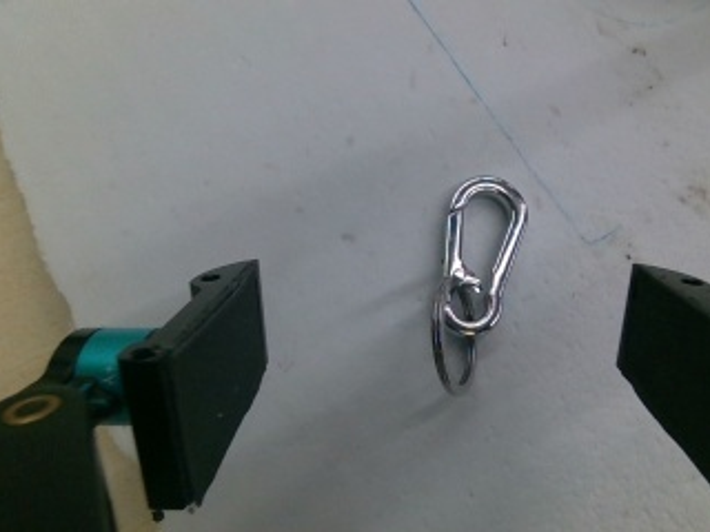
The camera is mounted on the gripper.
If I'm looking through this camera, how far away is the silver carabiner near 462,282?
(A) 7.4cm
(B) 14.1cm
B
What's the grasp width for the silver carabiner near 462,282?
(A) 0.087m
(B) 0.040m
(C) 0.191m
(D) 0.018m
D
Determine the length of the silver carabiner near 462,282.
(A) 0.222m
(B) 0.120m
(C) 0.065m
C
